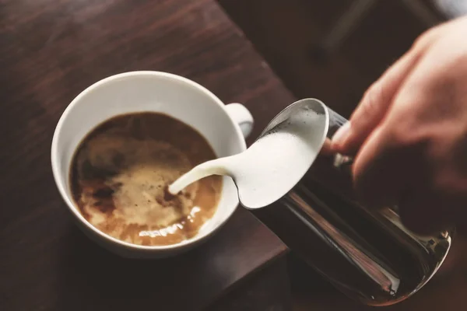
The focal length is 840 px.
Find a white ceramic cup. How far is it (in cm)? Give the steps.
Position in the image: (159, 101)
Endpoints: (52, 145), (248, 134)
Size in the image = √((248 − 52)² + (145 − 134)²) = 196 px
True size ≈ 10.3 cm
Distance = focal length × true size ÷ size in the image = 840 × 10.3 ÷ 196 = 44.1 cm
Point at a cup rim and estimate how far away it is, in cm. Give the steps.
Position in the image: (63, 187)
Endpoints: (121, 245), (142, 71)
Size in the image = √((142 − 121)² + (245 − 71)²) = 175 px
True size ≈ 8.3 cm
Distance = focal length × true size ÷ size in the image = 840 × 8.3 ÷ 175 = 39.8 cm
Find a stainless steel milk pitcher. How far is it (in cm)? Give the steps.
Position in the image: (355, 229)
Endpoints: (268, 127), (409, 295)
Size in the image = √((409 − 268)² + (295 − 127)²) = 219 px
True size ≈ 8.9 cm
Distance = focal length × true size ÷ size in the image = 840 × 8.9 ÷ 219 = 34.1 cm
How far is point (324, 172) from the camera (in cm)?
34.1
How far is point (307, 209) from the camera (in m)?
0.343
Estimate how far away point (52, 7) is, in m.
0.490
